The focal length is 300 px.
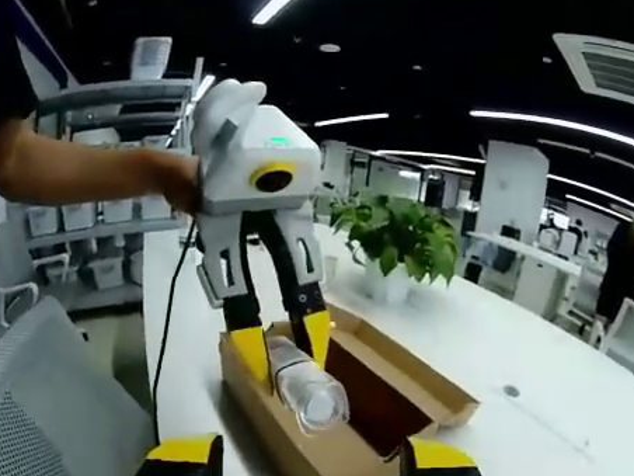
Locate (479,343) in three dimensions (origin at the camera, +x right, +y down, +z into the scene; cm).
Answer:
(40.9, 24.3, 62.9)

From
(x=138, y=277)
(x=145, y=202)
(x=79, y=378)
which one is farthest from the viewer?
(x=138, y=277)

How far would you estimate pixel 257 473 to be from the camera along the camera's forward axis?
10.14 inches

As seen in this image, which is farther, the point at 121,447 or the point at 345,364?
the point at 345,364

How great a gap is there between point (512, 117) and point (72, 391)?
4.68 m

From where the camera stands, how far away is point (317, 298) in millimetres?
207

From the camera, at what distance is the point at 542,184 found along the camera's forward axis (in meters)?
4.33

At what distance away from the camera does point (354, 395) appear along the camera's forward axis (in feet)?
1.23

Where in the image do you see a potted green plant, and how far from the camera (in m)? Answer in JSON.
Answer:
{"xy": [397, 235], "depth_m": 0.732}

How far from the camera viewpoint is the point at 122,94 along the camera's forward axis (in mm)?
1792

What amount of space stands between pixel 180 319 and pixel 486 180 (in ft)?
19.11

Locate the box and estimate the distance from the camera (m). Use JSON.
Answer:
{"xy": [285, 448], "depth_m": 0.241}

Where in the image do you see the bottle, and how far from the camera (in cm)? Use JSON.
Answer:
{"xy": [306, 391], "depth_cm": 13.4}

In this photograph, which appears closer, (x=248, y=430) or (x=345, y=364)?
(x=248, y=430)

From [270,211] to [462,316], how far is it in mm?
775

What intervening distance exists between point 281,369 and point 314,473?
0.443 feet

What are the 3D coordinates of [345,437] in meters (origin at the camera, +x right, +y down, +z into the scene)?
(0.041, 0.261, 0.328)

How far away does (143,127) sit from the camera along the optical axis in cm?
319.5

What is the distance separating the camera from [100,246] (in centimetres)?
238.9

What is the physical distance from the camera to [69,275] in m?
1.55
